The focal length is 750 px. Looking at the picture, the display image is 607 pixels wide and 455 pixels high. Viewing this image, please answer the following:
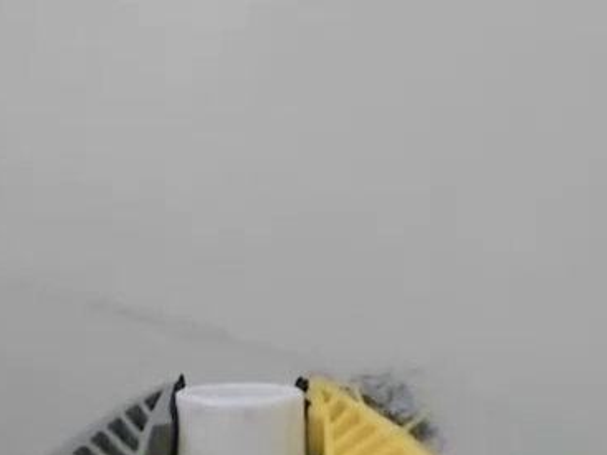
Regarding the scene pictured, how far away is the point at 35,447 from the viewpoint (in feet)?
3.081

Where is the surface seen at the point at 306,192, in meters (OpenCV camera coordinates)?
(0.003, -0.036, 0.791)

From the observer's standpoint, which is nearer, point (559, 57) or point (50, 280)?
point (559, 57)

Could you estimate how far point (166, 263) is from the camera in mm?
874

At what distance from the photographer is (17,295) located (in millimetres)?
997

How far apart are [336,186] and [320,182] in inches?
0.79

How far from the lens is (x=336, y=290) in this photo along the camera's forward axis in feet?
2.491

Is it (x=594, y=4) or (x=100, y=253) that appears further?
(x=100, y=253)

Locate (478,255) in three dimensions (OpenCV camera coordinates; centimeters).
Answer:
(15.8, 2.5, 69.6)

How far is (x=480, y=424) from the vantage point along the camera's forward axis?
0.677 m

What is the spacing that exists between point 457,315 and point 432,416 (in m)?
0.093

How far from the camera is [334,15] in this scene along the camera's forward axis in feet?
2.617

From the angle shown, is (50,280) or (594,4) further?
(50,280)

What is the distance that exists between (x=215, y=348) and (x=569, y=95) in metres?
0.438

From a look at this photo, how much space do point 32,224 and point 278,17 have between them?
444 mm

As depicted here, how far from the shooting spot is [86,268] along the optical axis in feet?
3.079

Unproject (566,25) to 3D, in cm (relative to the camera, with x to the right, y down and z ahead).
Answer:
(23.5, -18.1, 68.2)

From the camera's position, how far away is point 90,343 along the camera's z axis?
0.918 m

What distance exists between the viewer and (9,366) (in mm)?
986

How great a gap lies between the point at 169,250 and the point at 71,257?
162 millimetres

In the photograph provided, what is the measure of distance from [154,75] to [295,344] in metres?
0.385
